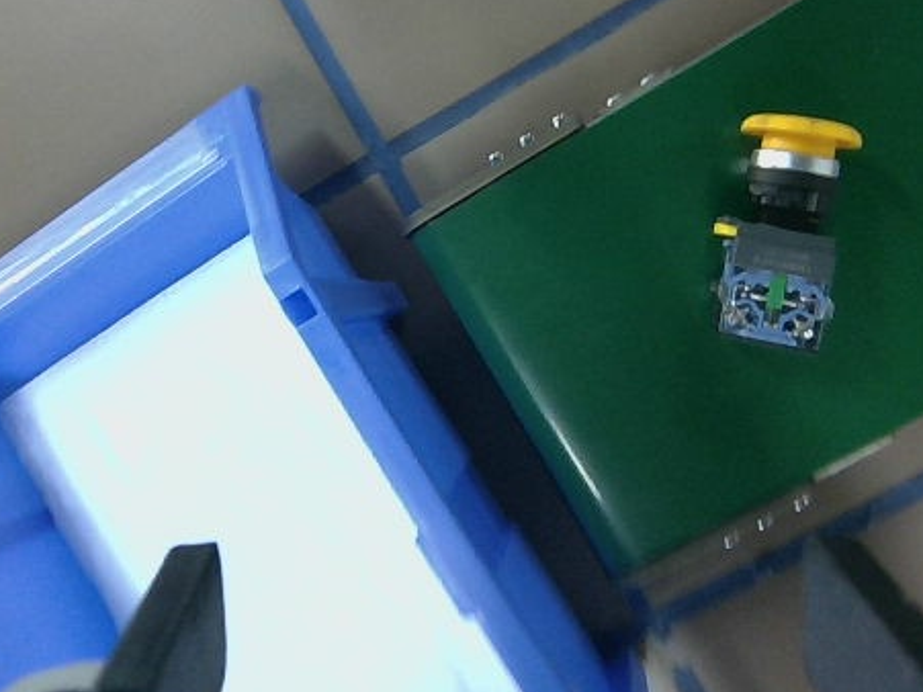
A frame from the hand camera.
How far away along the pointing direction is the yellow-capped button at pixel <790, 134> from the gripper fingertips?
18.4 centimeters from the fingertips.
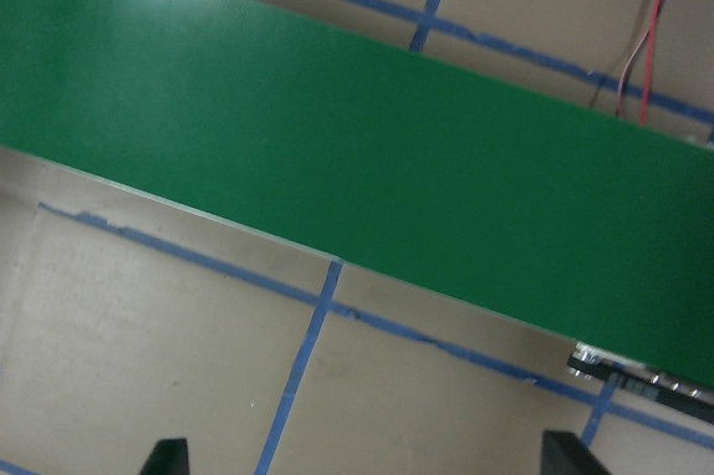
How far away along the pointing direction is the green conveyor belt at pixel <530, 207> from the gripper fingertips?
22.1 centimeters from the fingertips.
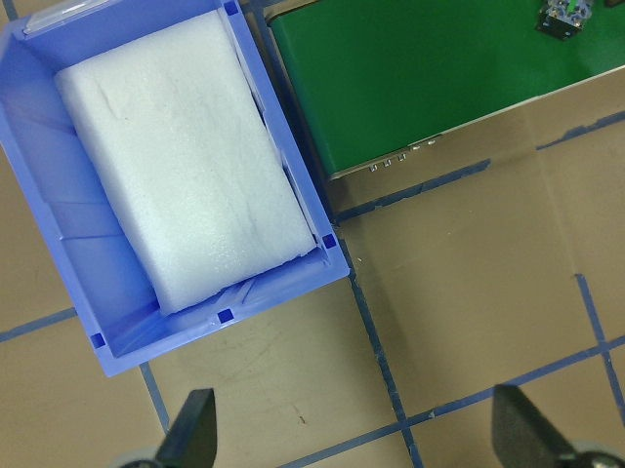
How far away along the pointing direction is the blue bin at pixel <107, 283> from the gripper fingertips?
21.5 centimeters from the fingertips.
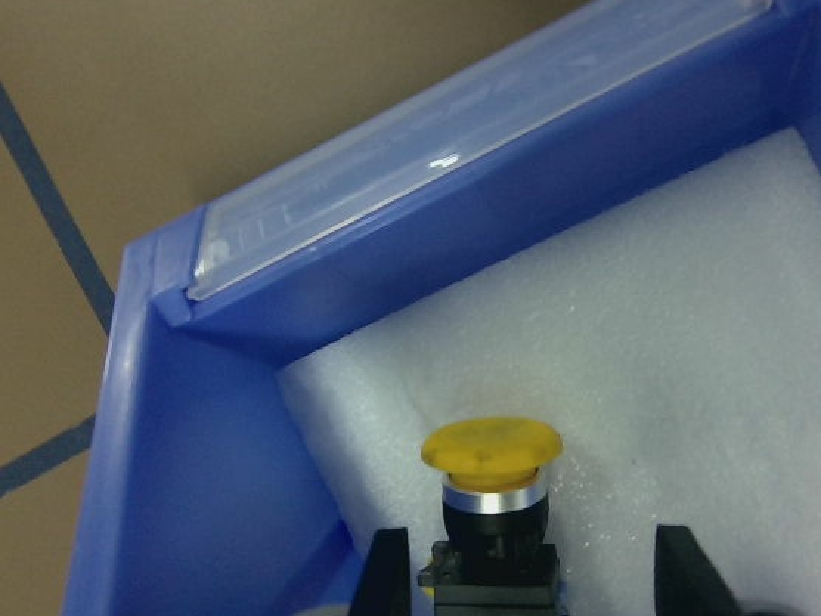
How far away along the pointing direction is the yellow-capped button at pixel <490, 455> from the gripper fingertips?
2.3 centimeters from the fingertips.
